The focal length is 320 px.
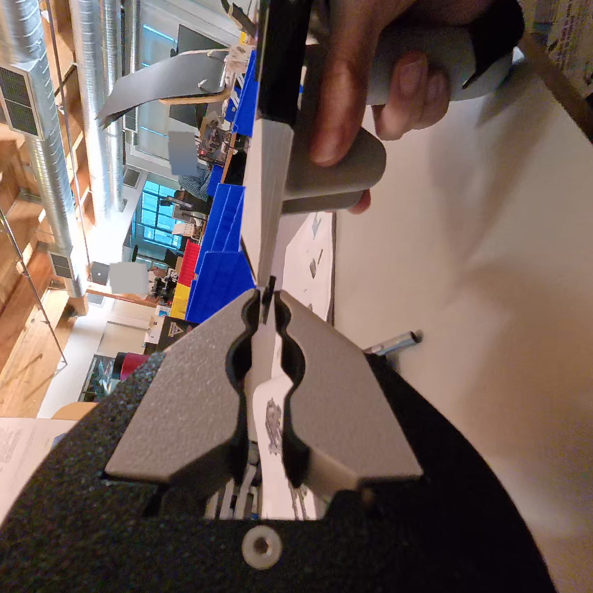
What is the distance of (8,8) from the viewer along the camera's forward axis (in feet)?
8.66

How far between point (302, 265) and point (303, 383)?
0.30 meters

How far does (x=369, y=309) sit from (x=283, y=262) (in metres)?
0.24

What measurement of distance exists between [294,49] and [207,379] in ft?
0.39

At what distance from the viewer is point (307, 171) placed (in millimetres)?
142

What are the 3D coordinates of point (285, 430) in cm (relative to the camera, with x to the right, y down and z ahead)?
(-0.3, 3.1, 7.1)

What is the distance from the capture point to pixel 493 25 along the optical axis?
165mm

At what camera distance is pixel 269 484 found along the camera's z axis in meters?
0.29

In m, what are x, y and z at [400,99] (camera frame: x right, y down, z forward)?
(0.045, -0.087, 0.160)

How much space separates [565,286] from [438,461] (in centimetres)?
9.5

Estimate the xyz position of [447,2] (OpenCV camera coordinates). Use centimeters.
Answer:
(6.2, -12.2, 15.7)

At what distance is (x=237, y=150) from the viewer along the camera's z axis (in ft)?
10.77

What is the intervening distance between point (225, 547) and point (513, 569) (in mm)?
46

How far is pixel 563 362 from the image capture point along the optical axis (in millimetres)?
118

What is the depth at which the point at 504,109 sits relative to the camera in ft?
0.58

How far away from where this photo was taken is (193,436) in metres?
0.07

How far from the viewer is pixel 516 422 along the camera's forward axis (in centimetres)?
12.4

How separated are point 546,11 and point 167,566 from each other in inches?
23.90
